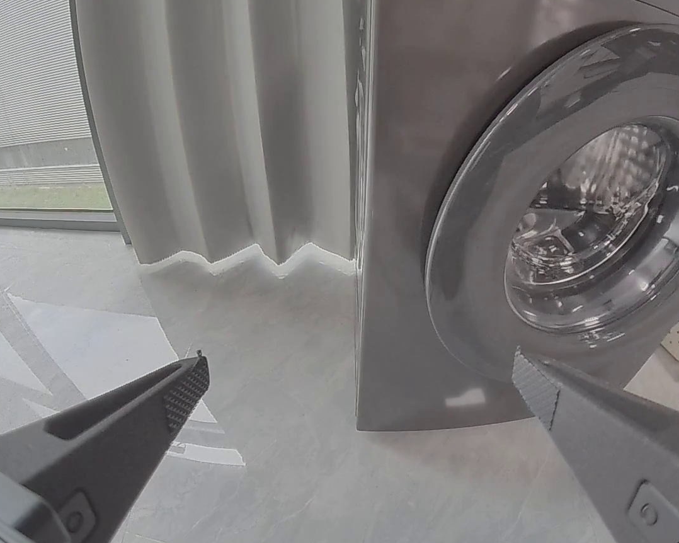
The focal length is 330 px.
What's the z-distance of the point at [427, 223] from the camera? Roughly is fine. 31 cm.
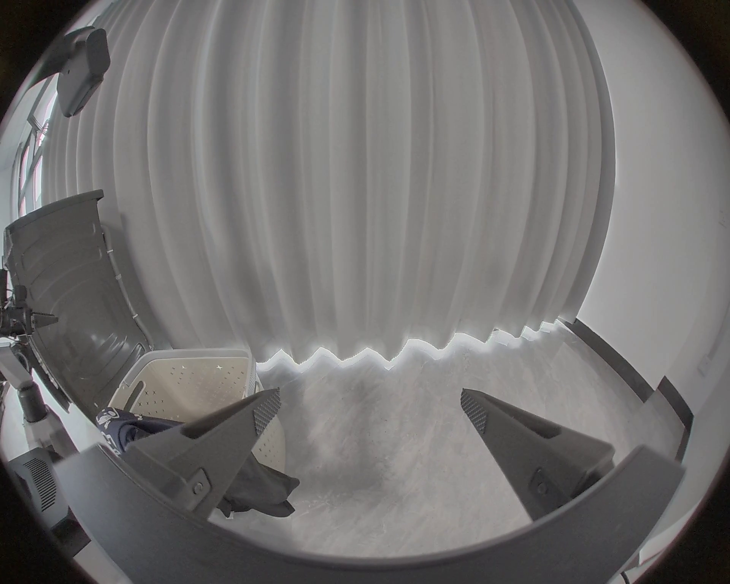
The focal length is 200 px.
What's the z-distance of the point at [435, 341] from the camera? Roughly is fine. 86 cm.
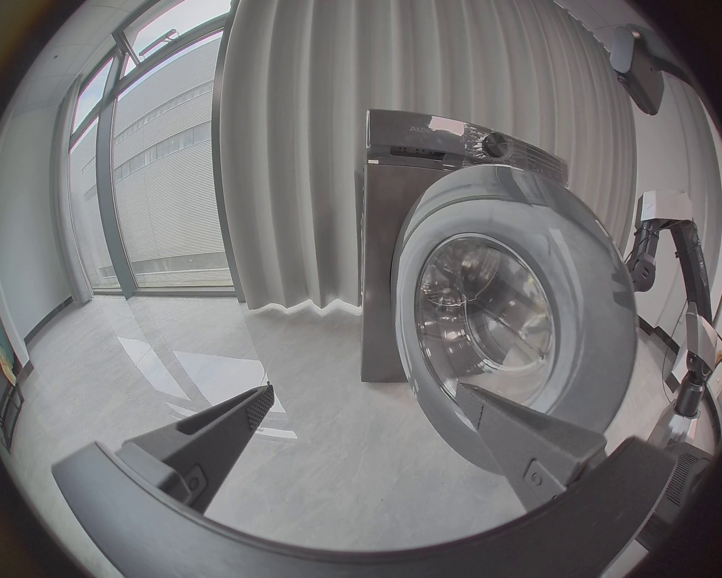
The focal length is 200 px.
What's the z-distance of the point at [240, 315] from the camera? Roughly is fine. 110 cm.
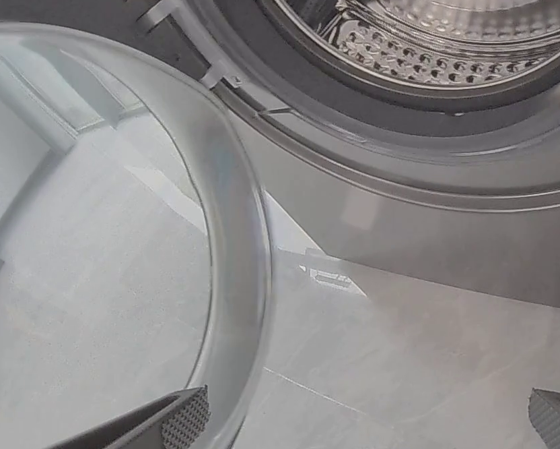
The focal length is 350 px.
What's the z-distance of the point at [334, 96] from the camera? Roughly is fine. 32 cm.
